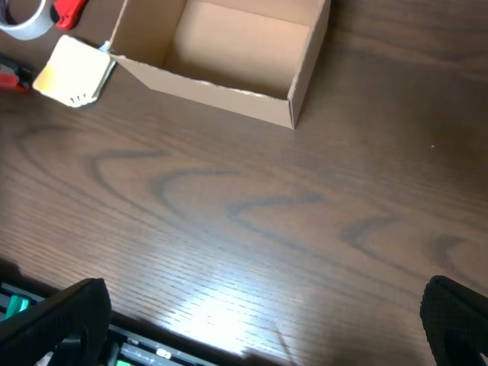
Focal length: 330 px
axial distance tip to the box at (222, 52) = 0.369 metres
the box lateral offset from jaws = left 0.054 metres
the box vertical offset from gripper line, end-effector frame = up 0.047 metres
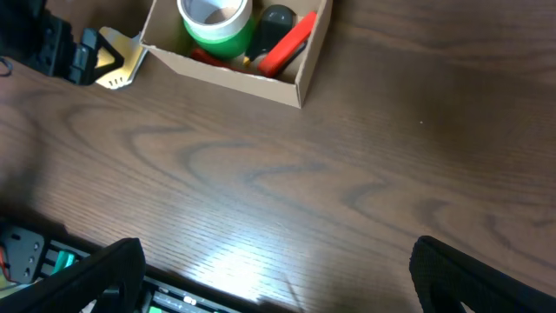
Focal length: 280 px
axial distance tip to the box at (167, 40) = 0.317 metres
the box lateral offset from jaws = left 0.142 metres
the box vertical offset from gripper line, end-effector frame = up 0.056 metres
